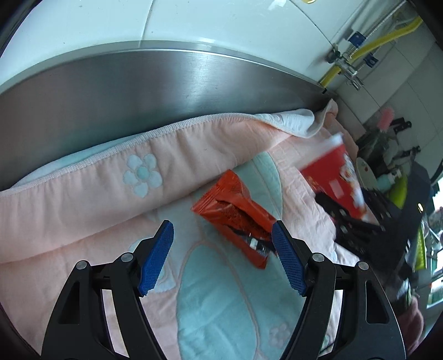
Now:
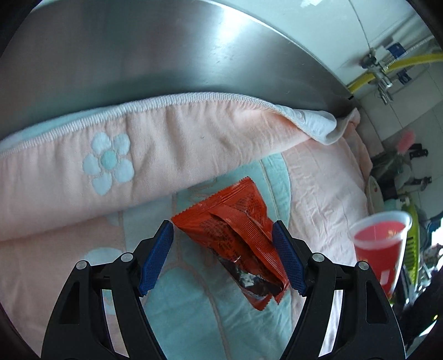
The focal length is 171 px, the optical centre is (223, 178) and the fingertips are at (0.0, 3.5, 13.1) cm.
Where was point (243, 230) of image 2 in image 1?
[245, 208]
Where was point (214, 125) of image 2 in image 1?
[212, 139]
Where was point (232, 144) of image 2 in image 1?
[227, 151]
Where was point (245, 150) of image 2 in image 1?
[237, 154]
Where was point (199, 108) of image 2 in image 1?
[199, 128]
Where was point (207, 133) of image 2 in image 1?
[208, 145]
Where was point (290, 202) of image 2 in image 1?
[281, 188]
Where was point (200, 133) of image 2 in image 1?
[203, 146]
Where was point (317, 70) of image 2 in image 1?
[286, 78]
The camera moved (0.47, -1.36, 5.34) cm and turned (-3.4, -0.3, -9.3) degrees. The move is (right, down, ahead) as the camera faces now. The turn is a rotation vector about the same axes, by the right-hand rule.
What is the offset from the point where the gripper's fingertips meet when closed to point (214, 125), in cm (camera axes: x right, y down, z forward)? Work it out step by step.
Match in image 1: (212, 139)
Lens distortion: small
With the camera's turn undone = (212, 139) rotated by (3.4, 0.3, 9.3) degrees = (220, 127)
Shift in x = 220 - 214 = 6 px, too small to triangulate
Estimated depth: about 14.8 cm
Right of the camera: about -0.8 cm
Down from the camera: about -4.8 cm
From the fingertips = (right, down, depth) - fingertips = (-0.8, -4.8, 14.8) - (0.0, 3.5, 13.1) = (-0.8, -8.3, 1.7) cm
Between the fingers? no
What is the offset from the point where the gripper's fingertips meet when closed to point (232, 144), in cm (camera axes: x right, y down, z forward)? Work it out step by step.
Match in image 1: (227, 151)
Lens distortion: small
With the camera's turn undone = (227, 151) rotated by (3.4, 0.3, 9.3) degrees = (233, 142)
Shift in y = 142 - 144 = -2 px, too small to triangulate
Estimated depth: about 16.0 cm
Right of the camera = (x - centre x) * depth / focal length = (232 - 223) * 16.0 / 171 = 0.8 cm
Down from the camera = (y - centre y) * depth / focal length = (144 - 178) * 16.0 / 171 = -3.2 cm
From the fingertips = (right, down, depth) - fingertips = (0.8, -3.2, 16.0) - (0.0, 3.5, 13.1) = (0.8, -6.7, 2.9) cm
Between the fingers? no
